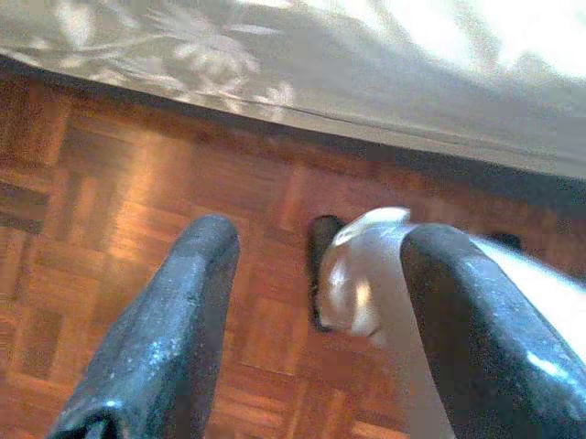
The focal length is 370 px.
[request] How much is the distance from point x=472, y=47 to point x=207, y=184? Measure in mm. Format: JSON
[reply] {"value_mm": 497}
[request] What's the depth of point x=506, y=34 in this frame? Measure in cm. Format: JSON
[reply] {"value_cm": 25.1}
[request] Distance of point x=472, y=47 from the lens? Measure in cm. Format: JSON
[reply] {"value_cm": 26.1}
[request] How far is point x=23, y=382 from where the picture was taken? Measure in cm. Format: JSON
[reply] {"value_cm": 69.1}
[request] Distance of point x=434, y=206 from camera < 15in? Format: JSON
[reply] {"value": false}
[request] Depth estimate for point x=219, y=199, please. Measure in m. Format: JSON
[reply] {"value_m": 0.669}
